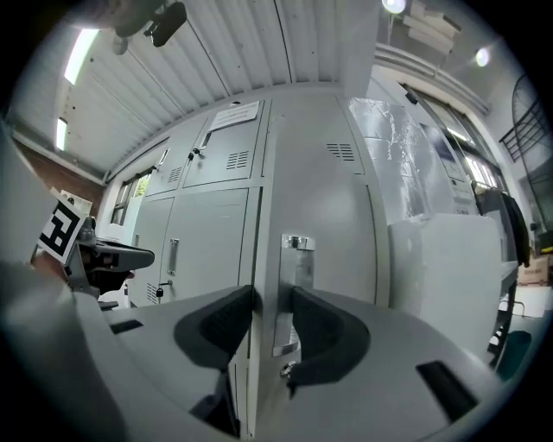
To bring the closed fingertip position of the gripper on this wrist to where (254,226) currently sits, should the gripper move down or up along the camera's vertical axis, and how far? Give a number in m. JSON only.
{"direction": "up", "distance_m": 0.045}

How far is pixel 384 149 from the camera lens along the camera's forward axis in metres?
0.346

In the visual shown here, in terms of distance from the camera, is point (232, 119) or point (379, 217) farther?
point (232, 119)

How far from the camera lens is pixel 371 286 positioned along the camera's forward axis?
19.5cm

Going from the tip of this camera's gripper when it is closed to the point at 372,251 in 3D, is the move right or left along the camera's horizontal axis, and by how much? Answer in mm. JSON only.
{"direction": "right", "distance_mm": 199}

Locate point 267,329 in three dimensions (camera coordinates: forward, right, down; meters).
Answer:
(0.083, -0.005, 0.081)

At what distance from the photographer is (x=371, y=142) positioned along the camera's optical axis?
1.191 feet

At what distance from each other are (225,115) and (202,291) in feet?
2.173

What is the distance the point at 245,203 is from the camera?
0.310 metres

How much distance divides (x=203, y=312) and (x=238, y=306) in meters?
0.028

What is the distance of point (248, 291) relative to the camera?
9.2 cm

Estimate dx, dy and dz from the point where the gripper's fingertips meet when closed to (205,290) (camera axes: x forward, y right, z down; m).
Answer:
(0.168, -0.160, 0.110)

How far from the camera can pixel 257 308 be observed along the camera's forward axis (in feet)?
0.290

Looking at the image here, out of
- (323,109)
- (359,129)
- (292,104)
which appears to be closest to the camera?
(359,129)

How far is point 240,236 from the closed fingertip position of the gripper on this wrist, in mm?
197

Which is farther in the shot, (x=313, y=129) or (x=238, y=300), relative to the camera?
(x=313, y=129)

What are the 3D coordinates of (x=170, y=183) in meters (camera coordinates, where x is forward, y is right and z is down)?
(0.412, -0.397, -0.153)

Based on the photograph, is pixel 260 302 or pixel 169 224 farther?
pixel 169 224

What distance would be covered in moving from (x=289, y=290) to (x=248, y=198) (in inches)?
10.06

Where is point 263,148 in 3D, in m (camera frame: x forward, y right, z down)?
(0.348, -0.030, -0.219)

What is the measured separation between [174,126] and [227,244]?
2049 mm

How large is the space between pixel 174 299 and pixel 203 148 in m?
0.512

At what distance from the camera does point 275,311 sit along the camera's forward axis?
0.293 ft

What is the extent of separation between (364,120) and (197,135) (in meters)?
0.713

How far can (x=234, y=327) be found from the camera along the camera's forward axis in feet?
0.228

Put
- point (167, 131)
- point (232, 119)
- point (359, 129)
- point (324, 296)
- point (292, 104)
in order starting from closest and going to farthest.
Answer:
1. point (324, 296)
2. point (359, 129)
3. point (292, 104)
4. point (232, 119)
5. point (167, 131)

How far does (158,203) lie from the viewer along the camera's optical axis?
40.2cm
